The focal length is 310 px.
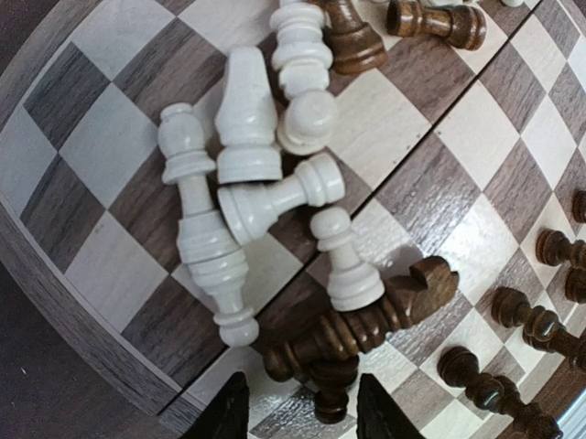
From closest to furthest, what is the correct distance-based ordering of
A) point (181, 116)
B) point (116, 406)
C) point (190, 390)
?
point (181, 116), point (190, 390), point (116, 406)

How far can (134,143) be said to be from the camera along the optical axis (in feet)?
0.276

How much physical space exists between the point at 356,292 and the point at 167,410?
3.27 inches

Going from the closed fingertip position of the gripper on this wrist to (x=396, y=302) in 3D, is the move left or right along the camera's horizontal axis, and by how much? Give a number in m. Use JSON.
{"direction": "right", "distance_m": 0.025}

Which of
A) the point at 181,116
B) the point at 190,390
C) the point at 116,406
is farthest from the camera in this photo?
the point at 116,406

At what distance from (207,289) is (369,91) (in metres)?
0.075

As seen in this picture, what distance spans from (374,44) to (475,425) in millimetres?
162

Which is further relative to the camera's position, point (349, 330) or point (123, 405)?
point (123, 405)

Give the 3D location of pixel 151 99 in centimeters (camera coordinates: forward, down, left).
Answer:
(8.3, -4.0, 4.7)

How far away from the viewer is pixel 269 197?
7.7 cm

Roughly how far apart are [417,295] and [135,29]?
12.4 centimetres

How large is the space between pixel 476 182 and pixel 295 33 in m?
0.076

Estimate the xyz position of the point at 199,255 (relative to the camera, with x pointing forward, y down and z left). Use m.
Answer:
(0.074, 0.007, 0.025)

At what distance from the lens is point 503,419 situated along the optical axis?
4.43 inches

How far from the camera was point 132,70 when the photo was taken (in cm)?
8.1

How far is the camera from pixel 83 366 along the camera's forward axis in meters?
0.114

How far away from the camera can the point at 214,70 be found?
0.276ft

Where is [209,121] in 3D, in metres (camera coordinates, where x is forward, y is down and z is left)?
(0.084, -0.032, 0.027)

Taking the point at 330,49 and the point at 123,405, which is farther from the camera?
the point at 123,405

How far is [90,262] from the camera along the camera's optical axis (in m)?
0.086

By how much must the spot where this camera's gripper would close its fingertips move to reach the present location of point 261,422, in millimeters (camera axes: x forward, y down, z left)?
(5, 19, 16)

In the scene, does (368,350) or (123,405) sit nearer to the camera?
(368,350)

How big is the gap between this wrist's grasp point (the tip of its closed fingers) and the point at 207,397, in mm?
35

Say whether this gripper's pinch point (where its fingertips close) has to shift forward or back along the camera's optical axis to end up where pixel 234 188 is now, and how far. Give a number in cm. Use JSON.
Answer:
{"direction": "back", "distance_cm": 1.8}

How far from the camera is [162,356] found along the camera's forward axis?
0.300 ft

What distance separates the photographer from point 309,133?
0.066 meters

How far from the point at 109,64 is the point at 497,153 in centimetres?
14.0
